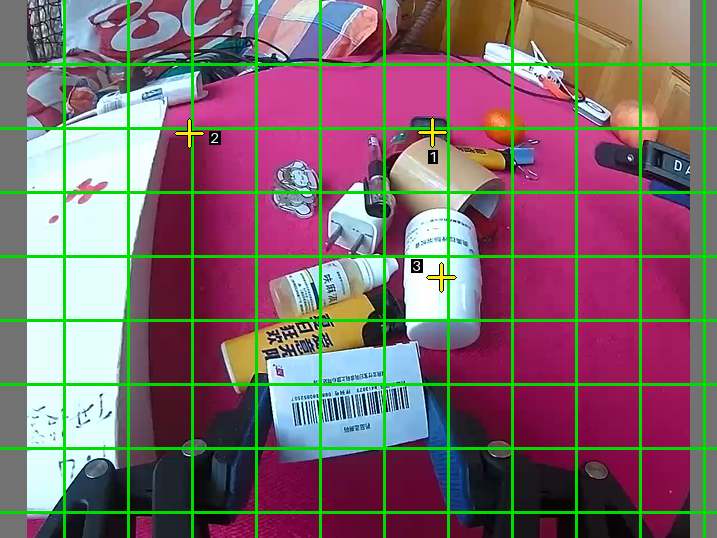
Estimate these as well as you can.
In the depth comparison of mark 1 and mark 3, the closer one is mark 3.
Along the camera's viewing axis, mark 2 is 26.8 cm out.
